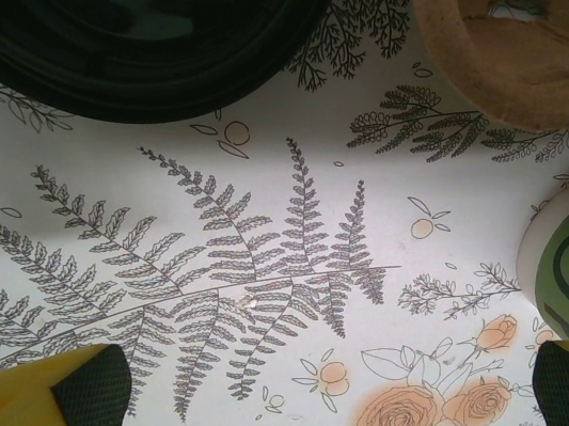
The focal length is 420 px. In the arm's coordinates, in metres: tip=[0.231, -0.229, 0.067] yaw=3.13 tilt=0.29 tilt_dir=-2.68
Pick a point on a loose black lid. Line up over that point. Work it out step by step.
Loose black lid: at (148, 27)
Spot straight below the gripper: (288, 262)
Offset right in the image ≈ -0.033 m
Offset up in the image ≈ 0.074 m
Image right, in the arm's axes = (cos(yaw), sin(yaw)) = (cos(3.13), sin(3.13)) = (-1.000, 0.012)
Image up, in the arm's axes = (-sin(yaw), cos(yaw)) = (-0.012, -1.000)
Move = offset right × image right + offset up × image up = -0.033 × (-1.000, 0.012) + 0.074 × (-0.012, -1.000) = (0.032, -0.074) m
New position = tip + move = (0.231, -0.229) + (0.032, -0.074) = (0.263, -0.303) m
Distance to move = √(0.032² + (-0.074)²) = 0.081 m
Lined up before the move (within 0.02 m)? 0.081 ≥ 0.02, so no
